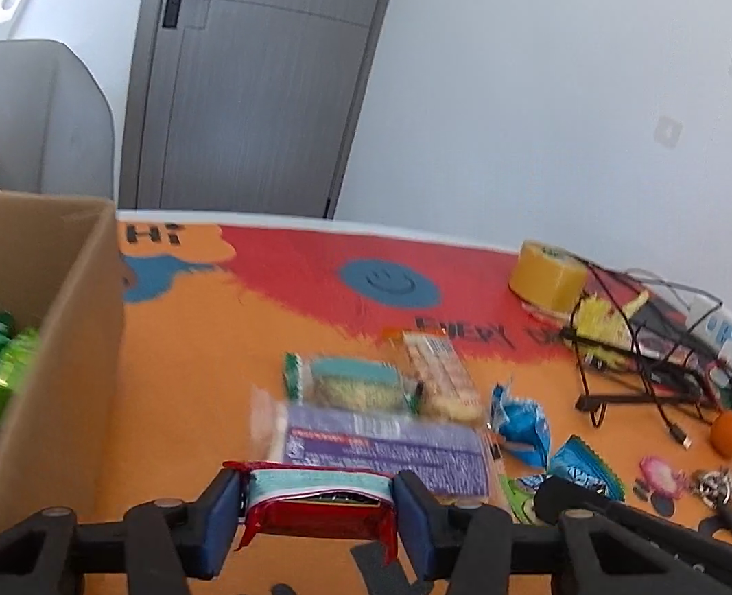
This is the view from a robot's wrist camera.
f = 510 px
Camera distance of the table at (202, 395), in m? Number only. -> 0.271
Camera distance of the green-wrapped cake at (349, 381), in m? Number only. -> 0.284
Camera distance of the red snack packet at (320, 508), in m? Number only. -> 0.126
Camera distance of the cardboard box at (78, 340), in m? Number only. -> 0.165
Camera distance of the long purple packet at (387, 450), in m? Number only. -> 0.232
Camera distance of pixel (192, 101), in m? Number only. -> 1.676
